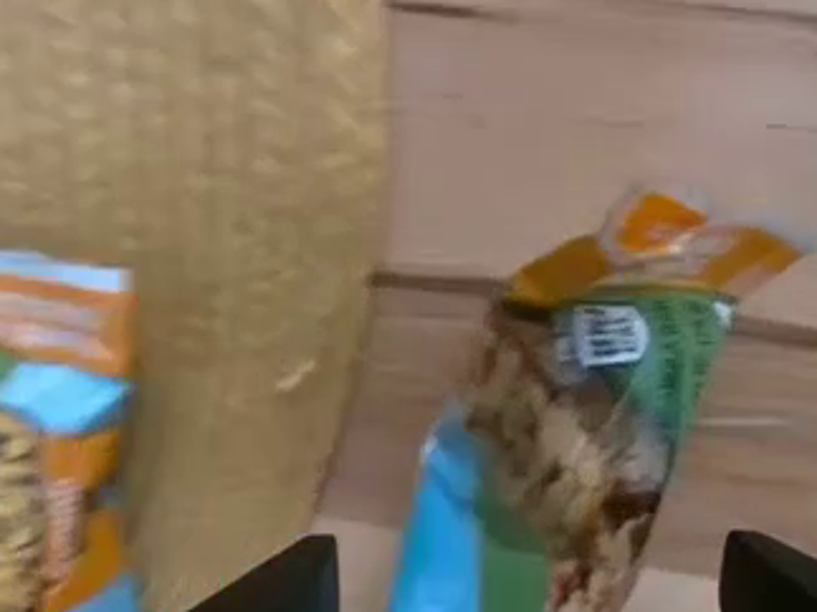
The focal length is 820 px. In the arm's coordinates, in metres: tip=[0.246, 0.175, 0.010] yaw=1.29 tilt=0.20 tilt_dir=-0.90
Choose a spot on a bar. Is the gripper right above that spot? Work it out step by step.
Bar: pixel (532, 514)
Going straight down, the gripper lands at: (532, 564)
Error right in the image ≈ 0.000 m
Error up in the image ≈ 0.010 m
Image right, in the arm's axes = (cos(yaw), sin(yaw)) = (cos(1.29), sin(1.29)) = (0.277, 0.961)
Image up, in the arm's axes = (-sin(yaw), cos(yaw)) = (-0.961, 0.277)
Move = error right × image right + error up × image up = 0.000 × (0.277, 0.961) + 0.010 × (-0.961, 0.277) = (-0.010, 0.003) m
Target = tip + move = (0.246, 0.175) + (-0.010, 0.003) = (0.236, 0.178) m
Distance to move = √((-0.010)² + 0.003²) = 0.010 m
Lined up (within 0.02 m)? 0.010 < 0.02, so yes
